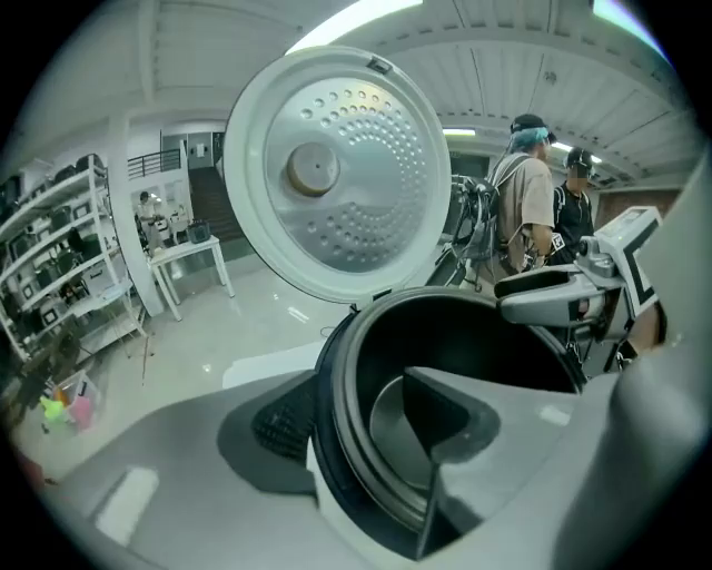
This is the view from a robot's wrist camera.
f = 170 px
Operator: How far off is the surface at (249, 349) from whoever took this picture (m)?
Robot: Approximately 1.25 meters.
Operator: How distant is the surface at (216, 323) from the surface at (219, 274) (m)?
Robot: Approximately 0.99 meters.
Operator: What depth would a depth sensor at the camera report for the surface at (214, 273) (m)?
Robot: Approximately 2.11 meters.
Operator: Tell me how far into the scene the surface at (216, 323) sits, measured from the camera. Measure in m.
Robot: Approximately 1.46 meters.
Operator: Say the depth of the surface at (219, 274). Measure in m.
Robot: Approximately 2.07 meters.
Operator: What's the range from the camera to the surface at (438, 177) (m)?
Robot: Approximately 0.20 meters.
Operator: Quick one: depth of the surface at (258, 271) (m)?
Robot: Approximately 2.55 meters.
